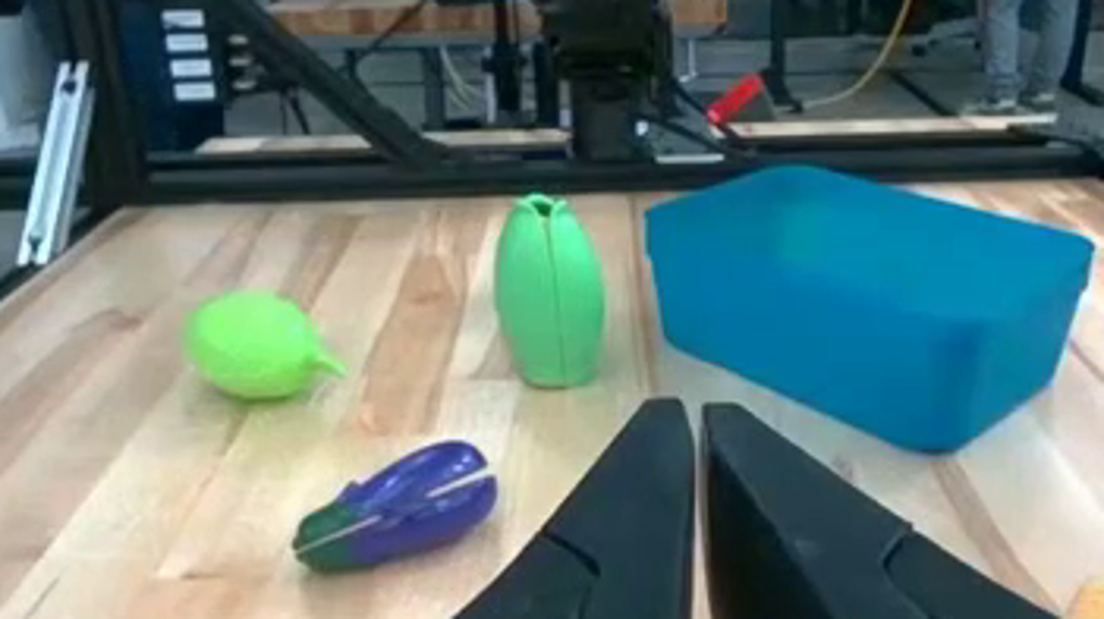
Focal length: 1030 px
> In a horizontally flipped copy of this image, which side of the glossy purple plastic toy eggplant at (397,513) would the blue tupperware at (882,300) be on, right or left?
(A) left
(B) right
A
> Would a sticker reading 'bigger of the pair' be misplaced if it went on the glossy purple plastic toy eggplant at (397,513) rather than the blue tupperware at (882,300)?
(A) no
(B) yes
B
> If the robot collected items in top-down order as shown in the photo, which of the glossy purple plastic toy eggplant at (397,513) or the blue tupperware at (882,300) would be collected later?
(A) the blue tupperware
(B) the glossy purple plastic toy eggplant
B
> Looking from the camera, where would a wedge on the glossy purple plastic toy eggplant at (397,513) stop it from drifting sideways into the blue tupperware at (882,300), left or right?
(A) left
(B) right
B
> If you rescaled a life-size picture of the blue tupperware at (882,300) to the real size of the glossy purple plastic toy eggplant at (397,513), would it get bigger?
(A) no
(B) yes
A
